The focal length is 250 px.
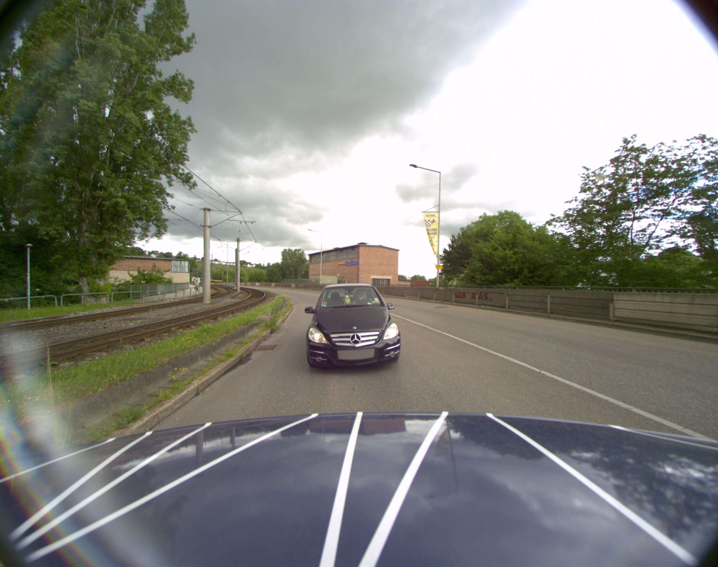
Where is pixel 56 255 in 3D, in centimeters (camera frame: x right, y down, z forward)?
(-2610, -260, 2169)

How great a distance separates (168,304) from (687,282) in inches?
1185

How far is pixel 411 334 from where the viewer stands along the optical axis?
26.6 ft

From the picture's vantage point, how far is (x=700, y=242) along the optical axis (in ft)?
38.9

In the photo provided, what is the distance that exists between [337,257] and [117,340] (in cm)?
4993

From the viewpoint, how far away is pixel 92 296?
1740 cm

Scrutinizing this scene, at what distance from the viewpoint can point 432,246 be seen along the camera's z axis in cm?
2066

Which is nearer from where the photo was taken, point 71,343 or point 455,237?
point 71,343

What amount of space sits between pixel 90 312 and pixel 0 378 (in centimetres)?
1221

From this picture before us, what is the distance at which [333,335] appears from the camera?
14.2 ft

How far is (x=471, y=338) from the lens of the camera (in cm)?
721

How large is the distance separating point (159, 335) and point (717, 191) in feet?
78.1

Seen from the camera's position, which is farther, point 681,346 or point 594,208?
point 594,208

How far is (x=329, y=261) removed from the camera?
195 ft

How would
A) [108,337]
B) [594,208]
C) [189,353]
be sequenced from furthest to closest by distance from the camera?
[594,208] → [108,337] → [189,353]

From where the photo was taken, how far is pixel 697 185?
11348 mm

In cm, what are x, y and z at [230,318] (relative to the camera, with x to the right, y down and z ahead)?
(-579, 144, 1125)

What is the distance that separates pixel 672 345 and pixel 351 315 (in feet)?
25.0

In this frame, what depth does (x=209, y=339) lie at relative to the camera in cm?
663

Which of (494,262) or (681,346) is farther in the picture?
(494,262)

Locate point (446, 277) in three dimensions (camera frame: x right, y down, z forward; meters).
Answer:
(10.14, -0.99, 29.52)

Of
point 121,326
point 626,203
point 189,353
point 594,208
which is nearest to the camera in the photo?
point 189,353

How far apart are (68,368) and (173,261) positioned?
52.2m
